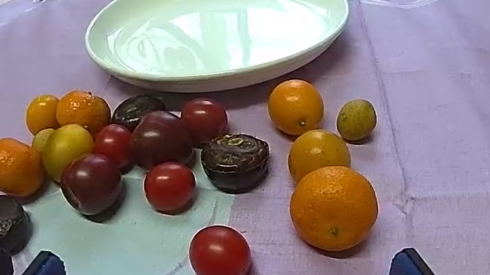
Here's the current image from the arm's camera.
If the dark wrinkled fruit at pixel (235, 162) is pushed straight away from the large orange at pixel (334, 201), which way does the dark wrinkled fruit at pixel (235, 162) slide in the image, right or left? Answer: Left
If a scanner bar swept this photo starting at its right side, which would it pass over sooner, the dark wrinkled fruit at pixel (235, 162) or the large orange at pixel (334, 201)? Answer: The large orange
